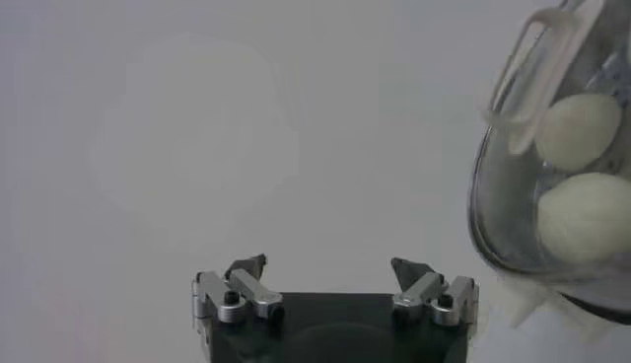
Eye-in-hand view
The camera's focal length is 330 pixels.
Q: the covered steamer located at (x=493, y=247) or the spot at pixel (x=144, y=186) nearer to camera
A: covered steamer located at (x=493, y=247)
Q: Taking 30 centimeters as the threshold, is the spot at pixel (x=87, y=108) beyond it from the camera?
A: Yes
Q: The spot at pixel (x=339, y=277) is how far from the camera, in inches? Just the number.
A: 24.7
